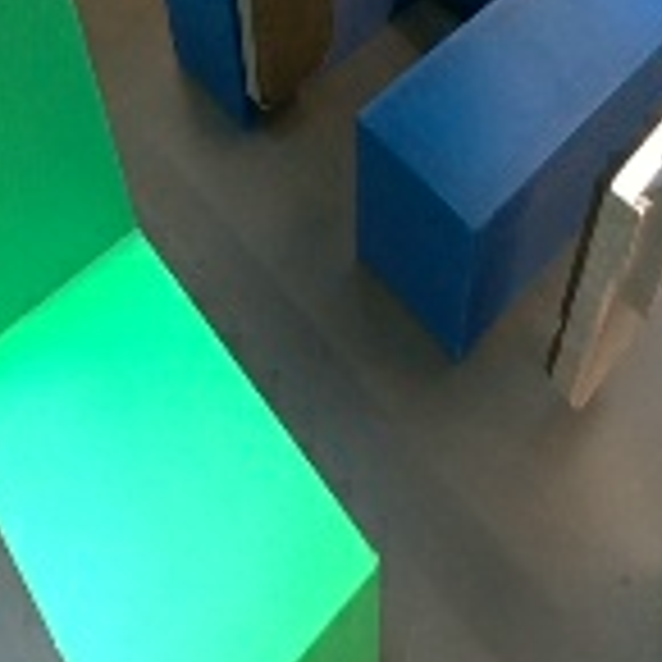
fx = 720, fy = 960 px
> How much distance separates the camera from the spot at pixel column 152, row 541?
8.0 centimeters
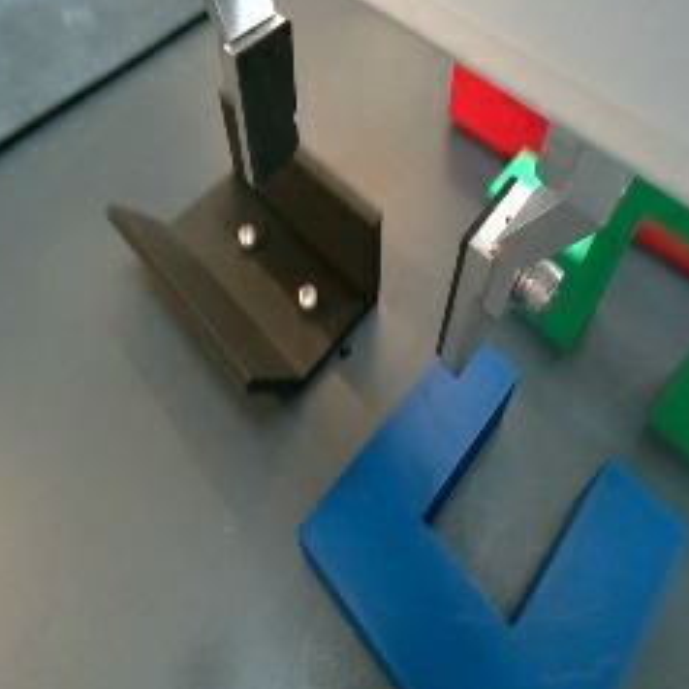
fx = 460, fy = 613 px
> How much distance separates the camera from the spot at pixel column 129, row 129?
32.5 centimeters
